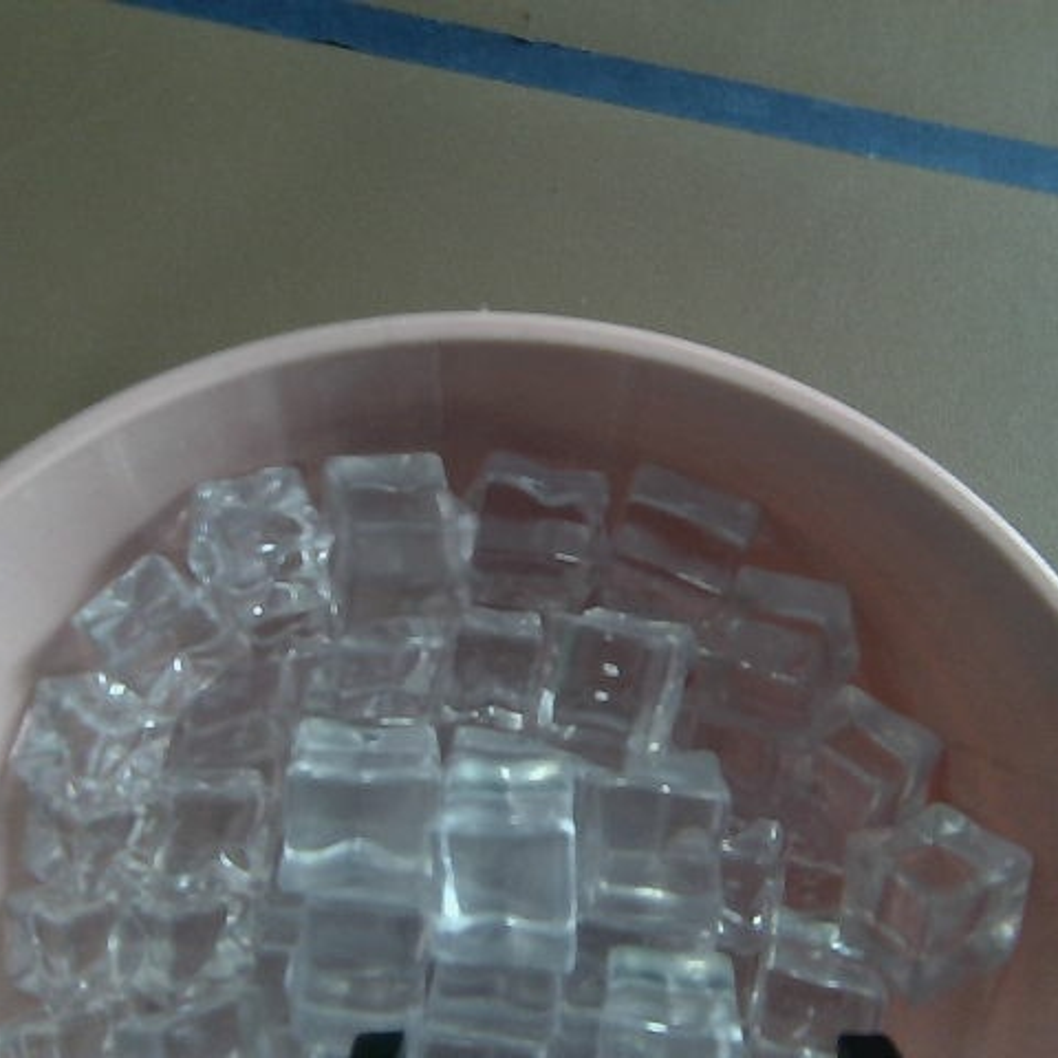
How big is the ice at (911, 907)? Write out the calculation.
Physical size ≈ 3.4 cm
Edges: (845, 936), (1030, 857)
Apparent size = sqrt((1030 - 845)^2 + (936 - 857)^2) = 201 px
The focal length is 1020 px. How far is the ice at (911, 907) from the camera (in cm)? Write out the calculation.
Distance from the camera = focal length * physical size / apparent size = 1020 * 3.4 / 201 = 17.3 cm
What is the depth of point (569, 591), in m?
0.178
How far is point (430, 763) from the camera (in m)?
0.168
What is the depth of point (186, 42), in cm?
22.1
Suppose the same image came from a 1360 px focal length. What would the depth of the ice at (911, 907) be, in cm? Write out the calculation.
Distance from the camera = focal length * physical size / apparent size = 1360 * 3.4 / 201 = 23.0 cm
